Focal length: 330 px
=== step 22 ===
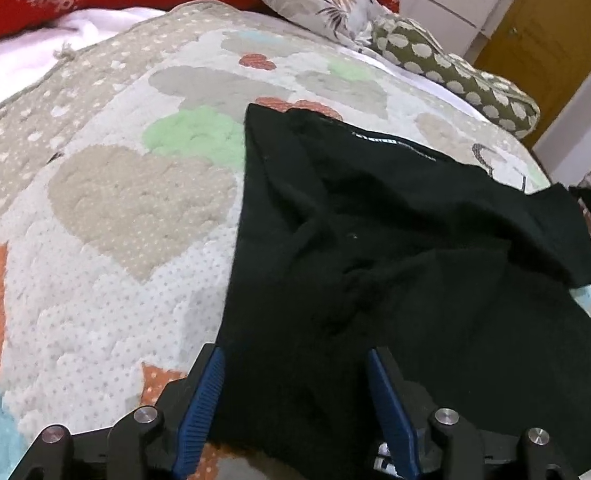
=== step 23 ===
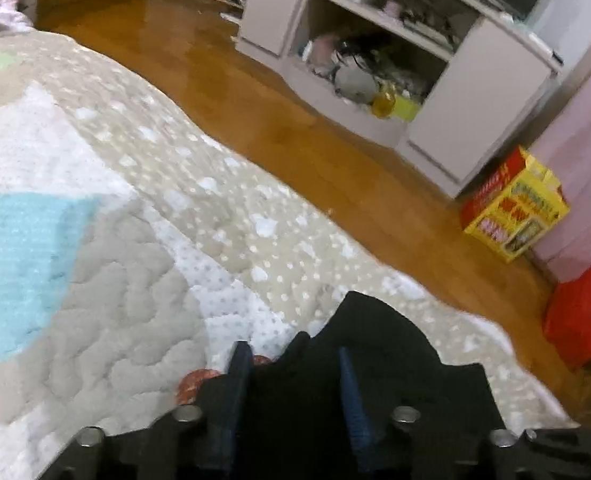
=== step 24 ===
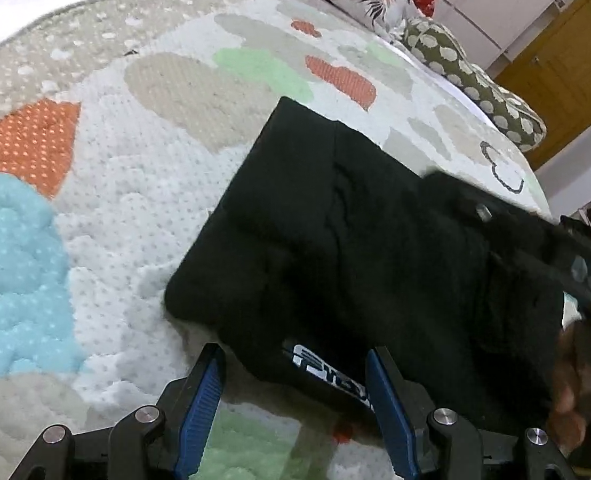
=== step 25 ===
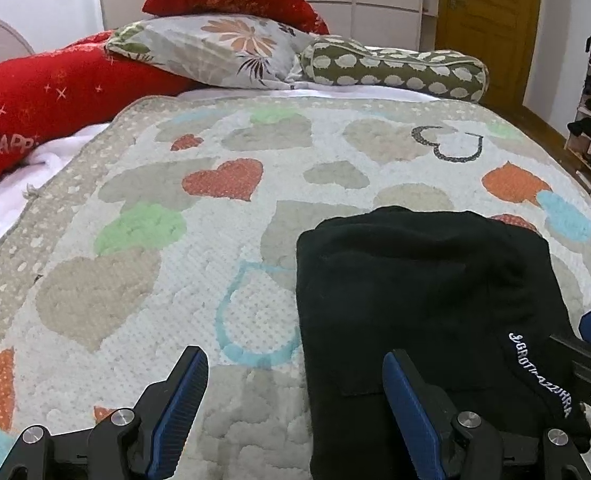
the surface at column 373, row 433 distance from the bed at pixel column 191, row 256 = 199 millimetres
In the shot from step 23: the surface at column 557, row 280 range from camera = 1068 millimetres
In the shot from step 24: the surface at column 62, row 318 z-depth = 98 millimetres
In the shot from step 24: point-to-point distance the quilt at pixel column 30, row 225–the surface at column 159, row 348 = 78 millimetres
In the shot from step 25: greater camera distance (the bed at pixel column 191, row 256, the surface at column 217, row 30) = the surface at column 217, row 30
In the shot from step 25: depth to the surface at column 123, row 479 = 48 millimetres
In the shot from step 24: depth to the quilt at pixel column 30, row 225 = 105 millimetres
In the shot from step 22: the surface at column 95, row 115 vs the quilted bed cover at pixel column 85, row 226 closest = the quilted bed cover at pixel column 85, row 226
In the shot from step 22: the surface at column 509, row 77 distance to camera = 2134 millimetres
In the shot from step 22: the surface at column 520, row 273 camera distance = 234 millimetres
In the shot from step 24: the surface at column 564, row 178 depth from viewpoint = 2235 millimetres
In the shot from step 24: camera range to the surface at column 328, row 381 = 116 millimetres
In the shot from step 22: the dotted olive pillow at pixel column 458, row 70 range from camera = 570 millimetres
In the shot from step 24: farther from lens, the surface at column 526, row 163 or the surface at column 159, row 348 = the surface at column 526, row 163
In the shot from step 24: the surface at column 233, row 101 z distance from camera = 220 millimetres
